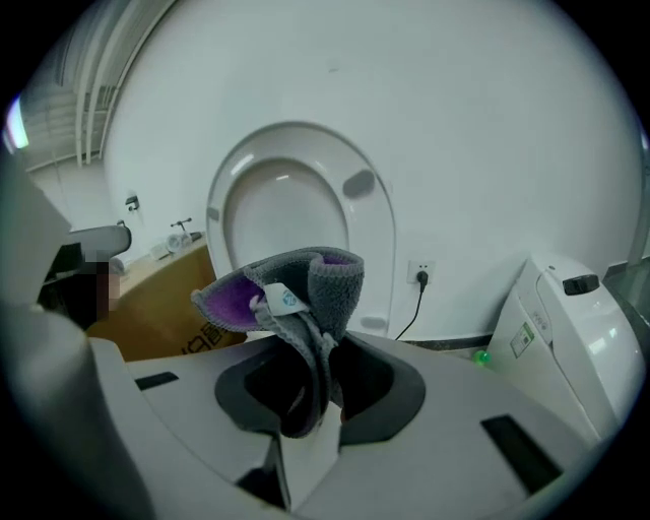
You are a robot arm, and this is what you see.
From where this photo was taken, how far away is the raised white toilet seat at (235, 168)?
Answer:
about 0.212m
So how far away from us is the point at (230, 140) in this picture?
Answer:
about 0.389m
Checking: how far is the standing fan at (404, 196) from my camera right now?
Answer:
This image doesn't seem to have a standing fan in it.
